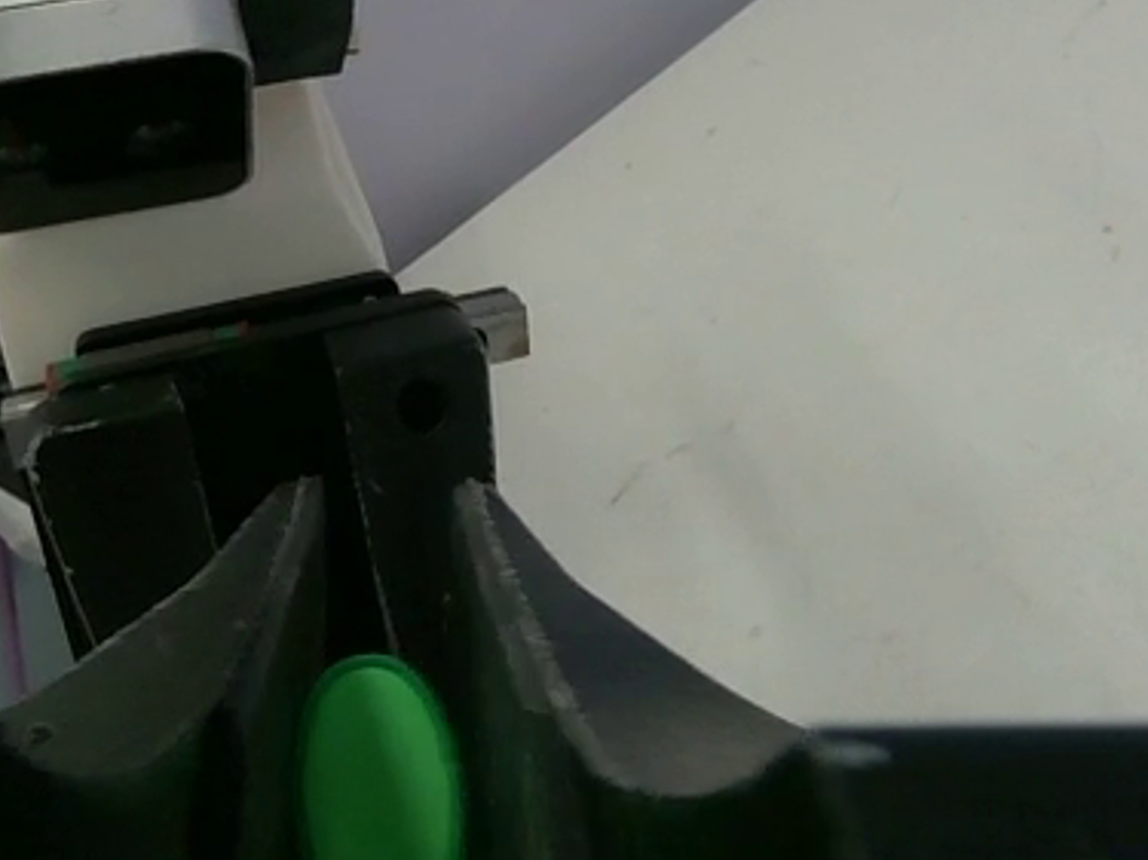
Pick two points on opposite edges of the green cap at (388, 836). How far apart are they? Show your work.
True size ≈ 1.4 cm
Endpoints: (305, 841), (461, 832)
Size in the image = √((461 − 305)² + (841 − 832)²) = 156 px
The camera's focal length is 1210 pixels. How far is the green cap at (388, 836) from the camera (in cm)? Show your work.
Distance = focal length × true size / size in the image = 1210 × 1.4 / 156 = 10.9 cm
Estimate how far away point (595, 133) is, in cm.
70.1
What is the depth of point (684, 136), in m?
0.640
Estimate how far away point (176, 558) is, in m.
0.166
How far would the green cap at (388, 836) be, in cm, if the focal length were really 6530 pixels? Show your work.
Distance = focal length × true size / size in the image = 6530 × 1.4 / 156 = 58.6 cm
